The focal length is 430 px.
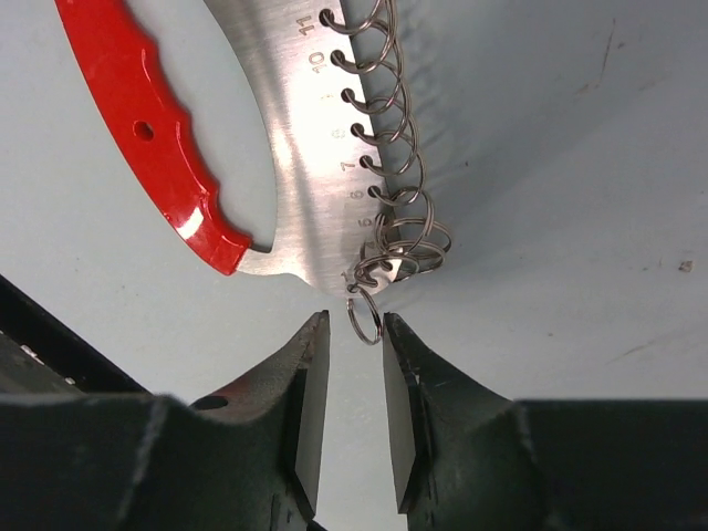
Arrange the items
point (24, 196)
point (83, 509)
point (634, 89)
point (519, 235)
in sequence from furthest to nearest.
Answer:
point (24, 196) → point (519, 235) → point (634, 89) → point (83, 509)

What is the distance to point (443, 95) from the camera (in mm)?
118

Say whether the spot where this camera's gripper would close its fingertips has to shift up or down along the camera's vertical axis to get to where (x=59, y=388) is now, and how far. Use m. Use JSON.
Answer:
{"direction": "down", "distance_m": 0.055}

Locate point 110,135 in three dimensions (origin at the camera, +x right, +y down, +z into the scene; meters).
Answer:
(-0.087, -0.047, 0.150)

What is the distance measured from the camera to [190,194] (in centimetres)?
15.1

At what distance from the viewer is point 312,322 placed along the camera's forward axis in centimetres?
12.8

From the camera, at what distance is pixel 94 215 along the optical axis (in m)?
0.173

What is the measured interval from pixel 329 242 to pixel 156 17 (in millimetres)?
85

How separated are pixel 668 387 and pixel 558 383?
1.48 inches

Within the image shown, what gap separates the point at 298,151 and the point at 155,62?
5.0 cm

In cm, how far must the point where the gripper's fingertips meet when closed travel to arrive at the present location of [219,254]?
5.8

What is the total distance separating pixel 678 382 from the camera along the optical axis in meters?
0.155

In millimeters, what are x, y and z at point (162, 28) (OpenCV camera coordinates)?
(-57, -70, 124)

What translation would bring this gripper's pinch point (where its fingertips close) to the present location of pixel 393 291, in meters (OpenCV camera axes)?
(0.014, -0.008, 0.011)

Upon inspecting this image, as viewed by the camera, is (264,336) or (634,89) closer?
(634,89)

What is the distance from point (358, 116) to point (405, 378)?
0.078 m

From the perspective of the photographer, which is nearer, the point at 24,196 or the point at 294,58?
the point at 294,58

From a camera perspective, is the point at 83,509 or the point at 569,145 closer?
the point at 83,509

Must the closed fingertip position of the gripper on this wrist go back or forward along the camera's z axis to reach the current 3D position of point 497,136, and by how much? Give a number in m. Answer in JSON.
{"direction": "back", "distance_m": 0.028}

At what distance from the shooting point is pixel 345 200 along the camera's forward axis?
0.470ft

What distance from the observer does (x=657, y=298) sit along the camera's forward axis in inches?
5.44

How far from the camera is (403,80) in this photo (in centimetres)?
11.8

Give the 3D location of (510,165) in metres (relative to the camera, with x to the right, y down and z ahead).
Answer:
(0.044, -0.030, 0.125)

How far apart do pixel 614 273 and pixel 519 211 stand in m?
0.038

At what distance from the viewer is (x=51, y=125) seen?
0.153m

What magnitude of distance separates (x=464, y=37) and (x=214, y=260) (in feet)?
0.378

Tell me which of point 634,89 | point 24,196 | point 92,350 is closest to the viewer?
point 634,89
